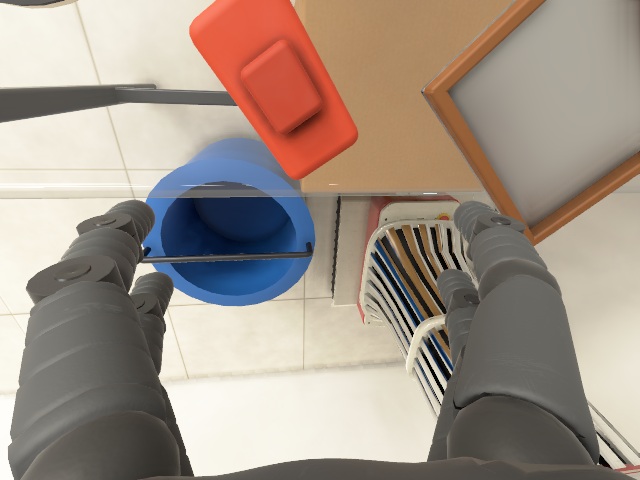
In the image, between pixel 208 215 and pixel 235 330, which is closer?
pixel 208 215

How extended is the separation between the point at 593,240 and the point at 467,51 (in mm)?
911

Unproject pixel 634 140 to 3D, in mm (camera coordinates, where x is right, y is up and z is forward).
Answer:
(320, 101, 289)

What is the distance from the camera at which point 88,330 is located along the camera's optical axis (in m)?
0.053

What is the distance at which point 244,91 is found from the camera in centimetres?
20.3

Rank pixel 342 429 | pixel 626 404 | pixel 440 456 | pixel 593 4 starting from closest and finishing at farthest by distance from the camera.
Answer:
pixel 440 456 < pixel 593 4 < pixel 626 404 < pixel 342 429

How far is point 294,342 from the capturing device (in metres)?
1.443

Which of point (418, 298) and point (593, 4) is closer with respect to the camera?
point (593, 4)

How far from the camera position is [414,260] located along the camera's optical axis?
0.855m

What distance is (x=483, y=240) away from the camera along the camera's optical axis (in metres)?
0.098

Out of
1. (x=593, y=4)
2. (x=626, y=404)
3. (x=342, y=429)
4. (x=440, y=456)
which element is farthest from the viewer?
(x=342, y=429)

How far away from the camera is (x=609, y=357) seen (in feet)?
2.583

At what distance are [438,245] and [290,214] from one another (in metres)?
0.469

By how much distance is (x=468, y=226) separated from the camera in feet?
0.377

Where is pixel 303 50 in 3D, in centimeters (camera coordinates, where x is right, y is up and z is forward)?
(-1.1, 13.0, 19.6)

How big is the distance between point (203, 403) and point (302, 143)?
60.60 inches

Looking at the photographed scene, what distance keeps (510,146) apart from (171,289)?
31.4 centimetres

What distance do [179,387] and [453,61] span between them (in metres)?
1.711

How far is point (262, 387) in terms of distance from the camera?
4.775 feet

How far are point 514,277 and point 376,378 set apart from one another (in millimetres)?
1645

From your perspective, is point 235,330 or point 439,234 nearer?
point 439,234

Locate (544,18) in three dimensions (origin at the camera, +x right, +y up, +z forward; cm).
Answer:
(17.9, 17.7, 22.7)

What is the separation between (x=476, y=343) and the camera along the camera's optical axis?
0.058 m
